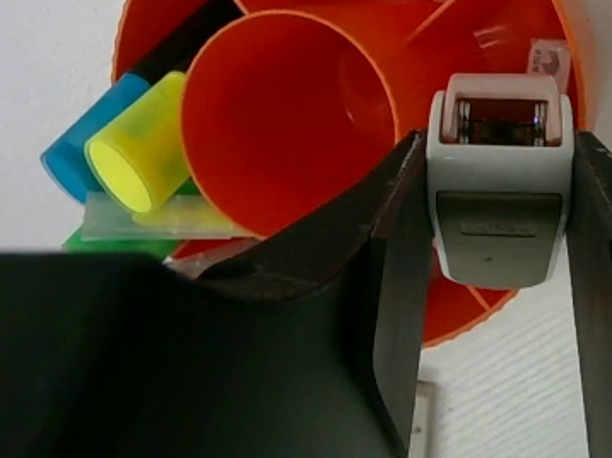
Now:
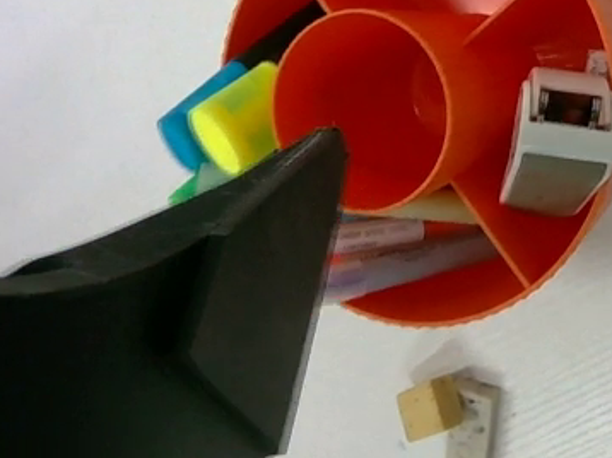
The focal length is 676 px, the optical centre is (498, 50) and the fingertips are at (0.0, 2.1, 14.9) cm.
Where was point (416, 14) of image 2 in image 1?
[346, 10]
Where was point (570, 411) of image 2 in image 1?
[509, 399]
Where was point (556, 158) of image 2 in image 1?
[485, 192]
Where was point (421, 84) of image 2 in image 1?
[351, 83]
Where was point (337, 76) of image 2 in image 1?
[254, 81]
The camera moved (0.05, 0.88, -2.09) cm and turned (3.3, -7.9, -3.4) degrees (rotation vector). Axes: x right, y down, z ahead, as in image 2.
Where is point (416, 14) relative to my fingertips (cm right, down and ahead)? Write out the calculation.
Match in image 1: (346, 10)
Lens distortion: small
Corrected for the turn = (346, 10) rotated by (-3.3, 7.9, 3.4) degrees = (443, 43)
Disparity in y = 43 - 14 = 29 px
Pixels from centre = 43 - 50 = -7 px
Depth = (focal length × move down - pixels from centre × move ahead) / disparity = (676 × 0.88 - (-7) × (-2.09)) / 29 = (594.88 - 14.63) / 29 = 580.25 / 29 = 20.0 cm
Right of the camera = (x - centre x) × depth / focal length = (416 - 498) × 20.0 / 676 = -2.4 cm
Down from the camera = (y - centre y) × depth / focal length = (14 - 50) × 20.0 / 676 = -1.1 cm
Offset = (right, down, depth) - fingertips = (-2.4, -1.1, 20.0) - (0.0, 2.1, 14.9) = (-2.4, -3.2, 5.1) cm
If I closed now, would that point be between the fingertips? no
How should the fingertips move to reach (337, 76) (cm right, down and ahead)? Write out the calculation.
Match in image 1: (254, 81)
Lens distortion: small
Corrected for the turn = (254, 81) rotated by (-3.3, 7.9, 3.4) degrees = (352, 107)
Disparity in y = 107 - 76 = 31 px
Pixels from centre = 107 - 50 = 57 px
Depth = (focal length × move down - pixels from centre × move ahead) / disparity = (676 × 0.88 - 57 × (-2.09)) / 31 = (594.88 - (-119.13)) / 31 = 714.01 / 31 = 23.0 cm
Right of the camera = (x - centre x) × depth / focal length = (337 - 498) × 23.0 / 676 = -5.5 cm
Down from the camera = (y - centre y) × depth / focal length = (76 - 50) × 23.0 / 676 = 0.9 cm
Offset = (right, down, depth) - fingertips = (-5.5, 0.9, 23.0) - (0.0, 2.1, 14.9) = (-5.5, -1.2, 8.1) cm
If I closed now, would that point be between the fingertips? no
